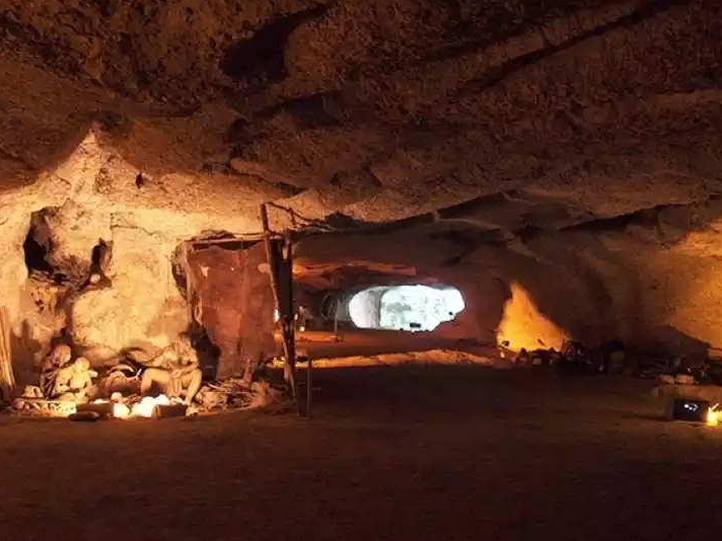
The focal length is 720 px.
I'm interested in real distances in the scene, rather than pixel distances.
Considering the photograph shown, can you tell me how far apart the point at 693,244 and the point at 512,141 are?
14.7 feet

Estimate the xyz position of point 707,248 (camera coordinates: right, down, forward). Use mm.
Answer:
(4440, -281, 9926)

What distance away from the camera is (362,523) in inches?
155

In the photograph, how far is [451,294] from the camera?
31179mm

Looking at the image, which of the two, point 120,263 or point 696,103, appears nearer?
point 696,103

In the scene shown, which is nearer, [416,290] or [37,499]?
[37,499]

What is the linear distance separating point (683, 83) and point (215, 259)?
21.9ft

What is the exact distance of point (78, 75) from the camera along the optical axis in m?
5.32

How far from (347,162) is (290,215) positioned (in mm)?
2048

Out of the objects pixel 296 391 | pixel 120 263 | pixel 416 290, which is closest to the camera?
pixel 296 391

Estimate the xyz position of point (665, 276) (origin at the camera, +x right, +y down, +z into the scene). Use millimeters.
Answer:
(4586, 87, 11583)

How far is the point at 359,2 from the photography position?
457 centimetres

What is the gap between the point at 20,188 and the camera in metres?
6.93

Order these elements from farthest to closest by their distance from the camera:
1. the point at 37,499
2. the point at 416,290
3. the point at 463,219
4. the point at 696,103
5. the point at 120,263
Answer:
the point at 416,290
the point at 463,219
the point at 120,263
the point at 696,103
the point at 37,499

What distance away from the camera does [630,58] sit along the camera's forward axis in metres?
5.17

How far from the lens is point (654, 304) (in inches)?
480

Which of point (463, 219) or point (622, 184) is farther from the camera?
point (463, 219)

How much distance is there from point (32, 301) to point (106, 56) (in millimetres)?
4645

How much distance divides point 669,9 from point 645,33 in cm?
23

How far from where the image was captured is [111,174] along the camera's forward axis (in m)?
7.65

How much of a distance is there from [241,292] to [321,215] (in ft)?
6.75

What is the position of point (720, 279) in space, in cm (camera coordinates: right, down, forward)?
(494, 12, 1066)

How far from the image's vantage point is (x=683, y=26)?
4803mm
